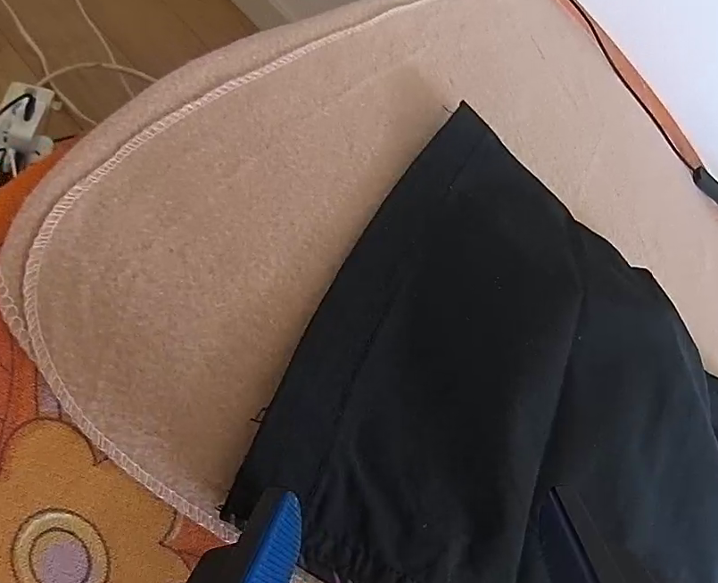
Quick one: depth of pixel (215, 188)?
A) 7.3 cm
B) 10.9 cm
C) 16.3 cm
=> C
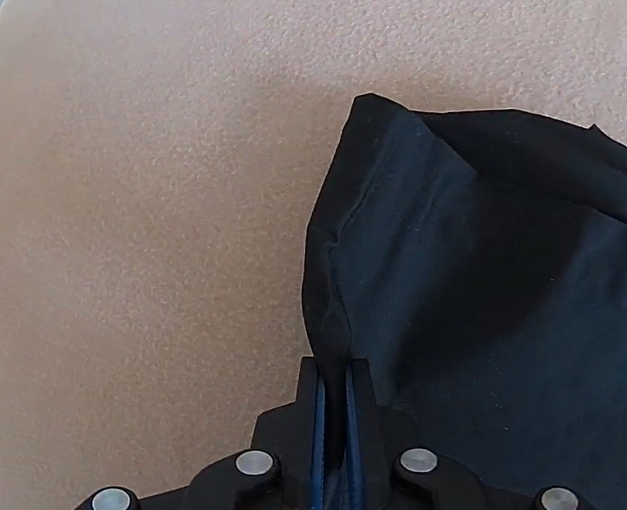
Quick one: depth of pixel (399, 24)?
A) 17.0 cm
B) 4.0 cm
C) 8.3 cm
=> A
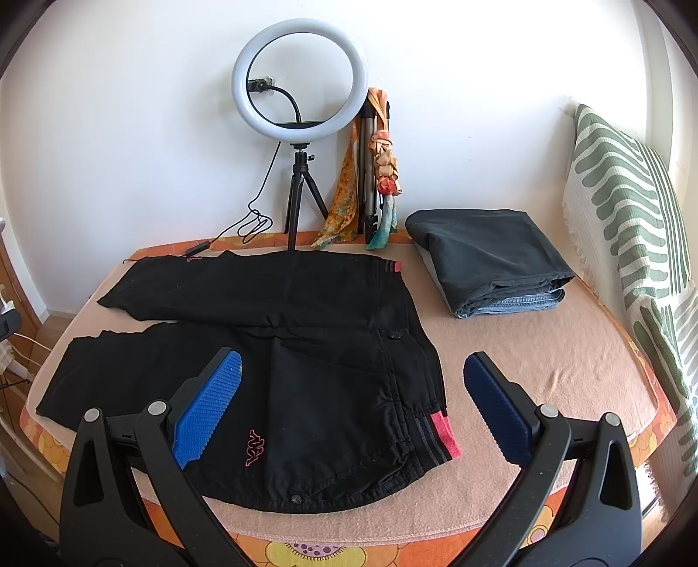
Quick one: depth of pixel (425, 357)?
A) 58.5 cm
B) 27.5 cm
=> B
